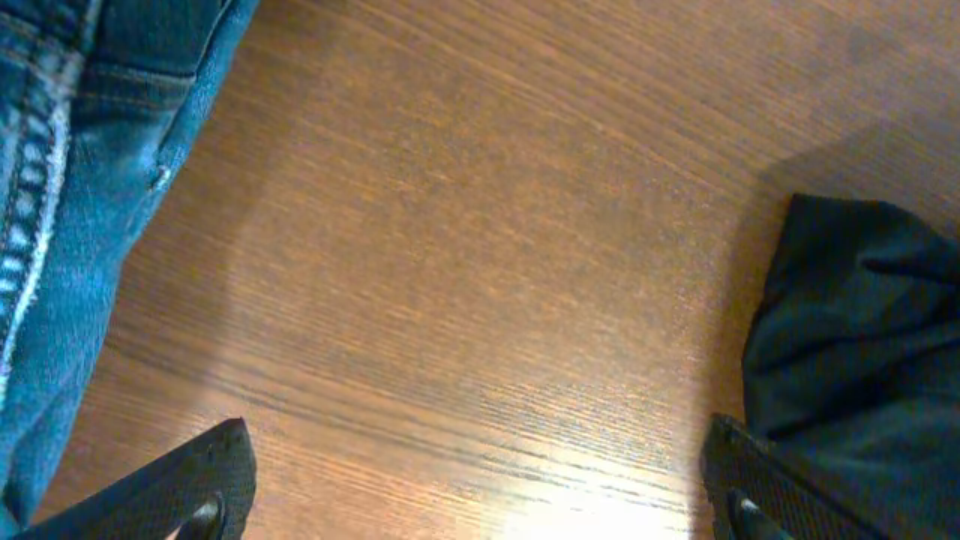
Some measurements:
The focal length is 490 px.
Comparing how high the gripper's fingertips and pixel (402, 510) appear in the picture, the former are higher.
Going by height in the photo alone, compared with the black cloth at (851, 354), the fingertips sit lower.
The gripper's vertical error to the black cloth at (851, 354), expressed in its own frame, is 71 millimetres down.
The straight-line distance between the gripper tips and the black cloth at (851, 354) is 236 millimetres.
